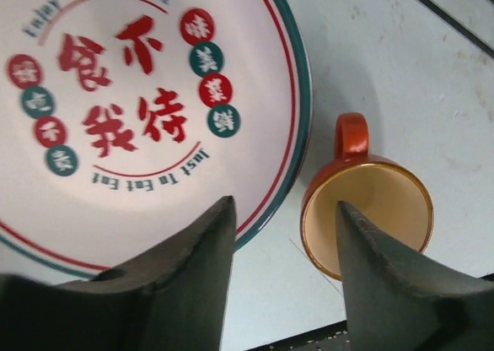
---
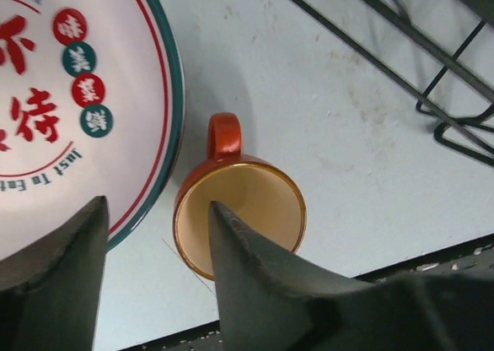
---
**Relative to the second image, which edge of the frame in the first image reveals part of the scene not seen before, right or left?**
left

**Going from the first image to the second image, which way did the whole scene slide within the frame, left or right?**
left

